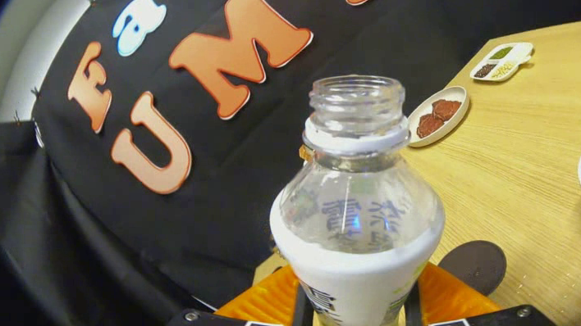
Which is further off, the spot at pixel [268, 269] or the spot at pixel [440, 143]? -> The spot at pixel [268, 269].
camera to the spot at pixel [498, 192] distance pls
Use cm. -> The depth is 29.6 centimetres.
Please tell me the depth of the spot at pixel [260, 248] as seen from the camera. Use cm. -> Approximately 88.0 centimetres.
How far does the camera sit from the spot at pixel [241, 29]? Use cm. -> About 70.2 centimetres.
Is distance camera to the spot at pixel [385, 278] smaller than 13 centimetres? Return a boolean. -> True
Tell me how far into the scene the spot at pixel [240, 9] sits, measured from the camera. Use cm. -> About 68.7 centimetres.
So how far is the spot at pixel [240, 9] from the spot at pixel [268, 269]? Use cm. -> About 88.9 centimetres apart.
Any idea how far the spot at pixel [260, 248] is from the spot at pixel [385, 278]? Use cm. -> Roughly 87.2 centimetres in a straight line.
